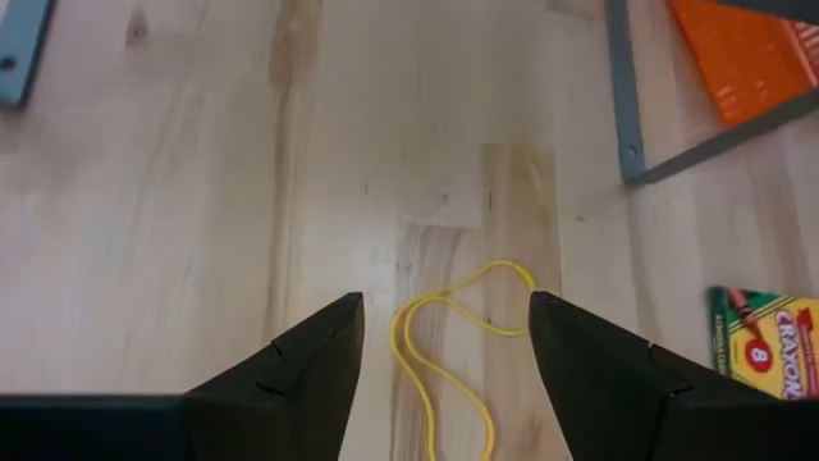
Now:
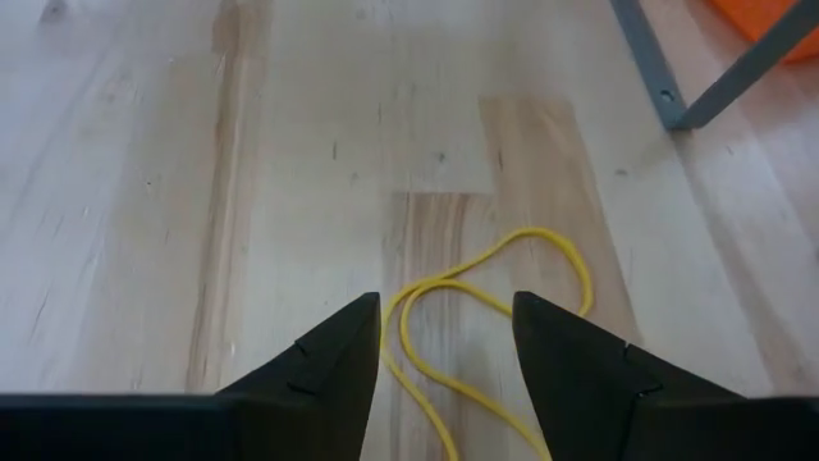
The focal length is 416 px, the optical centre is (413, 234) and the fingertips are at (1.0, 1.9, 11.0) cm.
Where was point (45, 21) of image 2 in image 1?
[130, 45]
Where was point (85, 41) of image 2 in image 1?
[164, 67]
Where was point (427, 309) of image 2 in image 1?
[424, 317]
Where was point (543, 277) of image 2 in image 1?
[507, 299]
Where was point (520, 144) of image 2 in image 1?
[507, 187]
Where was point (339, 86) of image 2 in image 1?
[371, 125]
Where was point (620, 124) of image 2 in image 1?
[588, 175]
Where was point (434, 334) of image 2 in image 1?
[427, 336]
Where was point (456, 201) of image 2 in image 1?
[452, 233]
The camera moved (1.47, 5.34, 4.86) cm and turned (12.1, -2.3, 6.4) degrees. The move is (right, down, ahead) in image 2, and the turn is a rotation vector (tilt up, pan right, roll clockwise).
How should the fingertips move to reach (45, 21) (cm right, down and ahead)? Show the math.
In image 1: (130, 45)
Lens distortion: small
Without the rotation = (130, 45) rotated by (-12.1, 2.3, -6.4) degrees = (157, 174)
Shift in y = 174 − 21 = 153 px
Pixels from centre = 174 − 234 = -60 px
Depth = (focal length × move down − pixels from centre × move ahead) / shift = (416 × 5.34 − (-60) × 4.86) / 153 = (2221.44 − (-291.6)) / 153 = 2513.04 / 153 = 16.4 cm
Right of the camera ≈ -14.7 cm
Down from the camera ≈ -8.5 cm
Offset = (right, down, depth) − fingertips = (-14.7, -8.5, 16.4) − (1.0, 1.9, 11.0) = (-15.7, -10.4, 5.4) cm
Would the fingertips close on that exact spot? no
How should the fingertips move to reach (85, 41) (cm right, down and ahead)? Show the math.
In image 1: (164, 67)
Lens distortion: small
Without the rotation = (164, 67) rotated by (-12.1, 2.3, -6.4) degrees = (187, 190)
Shift in y = 190 − 41 = 149 px
Pixels from centre = 190 − 234 = -44 px
Depth = (focal length × move down − pixels from centre × move ahead) / shift = (416 × 5.34 − (-44) × 4.86) / 149 = (2221.44 − (-213.84)) / 149 = 2435.28 / 149 = 16.3 cm
Right of the camera ≈ -13.0 cm
Down from the camera ≈ -7.7 cm
Offset = (right, down, depth) − fingertips = (-13.0, -7.7, 16.3) − (1.0, 1.9, 11.0) = (-14.0, -9.6, 5.3) cm
Would the fingertips close on that exact spot? no
